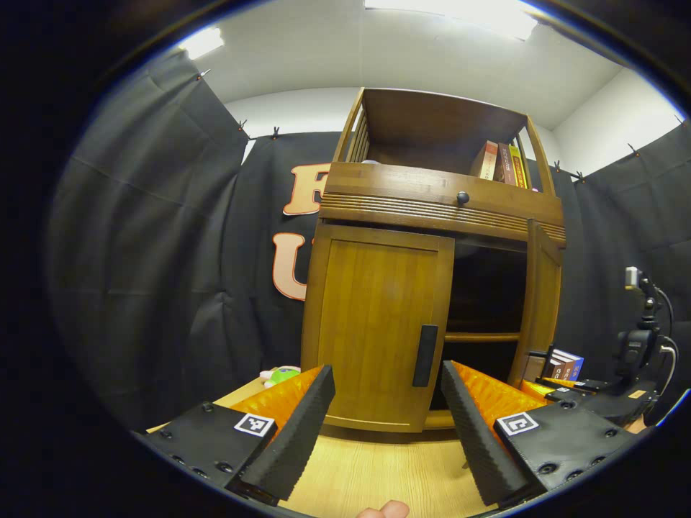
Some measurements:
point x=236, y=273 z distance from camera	104.0 cm
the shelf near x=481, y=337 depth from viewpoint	39.2 cm
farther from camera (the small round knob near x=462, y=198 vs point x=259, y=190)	Point x=259, y=190
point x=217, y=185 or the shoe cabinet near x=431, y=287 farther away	Point x=217, y=185
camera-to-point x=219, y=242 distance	99.5 cm
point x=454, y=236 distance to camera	42.2 cm
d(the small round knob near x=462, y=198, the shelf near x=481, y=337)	33.0 cm
